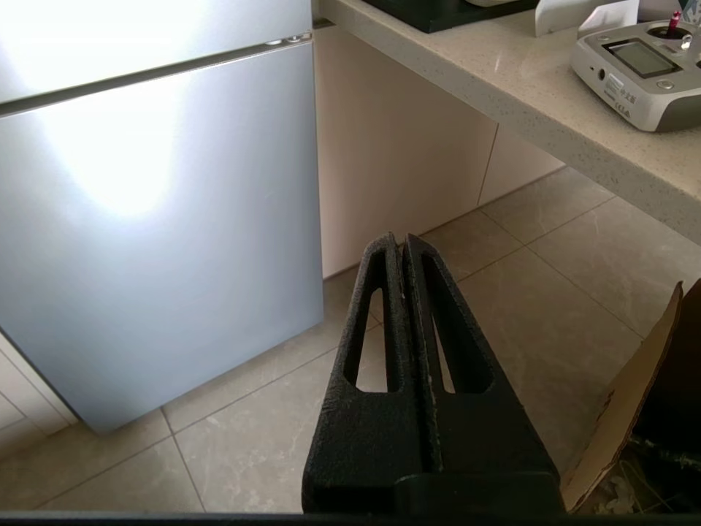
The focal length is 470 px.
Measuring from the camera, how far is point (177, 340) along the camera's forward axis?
1015 millimetres

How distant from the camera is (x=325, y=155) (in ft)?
3.446

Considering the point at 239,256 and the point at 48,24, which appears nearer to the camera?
the point at 48,24

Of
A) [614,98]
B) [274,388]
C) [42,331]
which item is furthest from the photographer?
[274,388]

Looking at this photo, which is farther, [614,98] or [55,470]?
[55,470]

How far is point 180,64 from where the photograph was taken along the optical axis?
0.690 m

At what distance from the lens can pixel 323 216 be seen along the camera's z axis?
3.833 ft

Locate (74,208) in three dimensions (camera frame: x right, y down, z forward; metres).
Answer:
(-0.414, -0.083, 0.723)

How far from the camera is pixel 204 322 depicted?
1029 millimetres

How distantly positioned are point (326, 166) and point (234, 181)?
10.86 inches

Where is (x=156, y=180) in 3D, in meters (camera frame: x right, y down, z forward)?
(-0.310, -0.134, 0.768)

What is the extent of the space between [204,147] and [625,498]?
108.9 cm

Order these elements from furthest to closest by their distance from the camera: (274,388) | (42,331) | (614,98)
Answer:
(274,388) → (42,331) → (614,98)

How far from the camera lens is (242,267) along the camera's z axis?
39.13 inches

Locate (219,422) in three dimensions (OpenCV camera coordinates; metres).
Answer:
(-0.306, 0.372, 1.122)

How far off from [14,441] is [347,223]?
90.2 centimetres

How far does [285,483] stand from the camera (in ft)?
3.395

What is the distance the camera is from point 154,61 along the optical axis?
65.7 cm

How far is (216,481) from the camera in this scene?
40.73 inches

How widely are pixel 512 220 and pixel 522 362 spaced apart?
56.1cm

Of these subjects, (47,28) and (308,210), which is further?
(308,210)

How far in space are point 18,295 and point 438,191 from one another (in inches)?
40.06

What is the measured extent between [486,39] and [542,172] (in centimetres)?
107.6
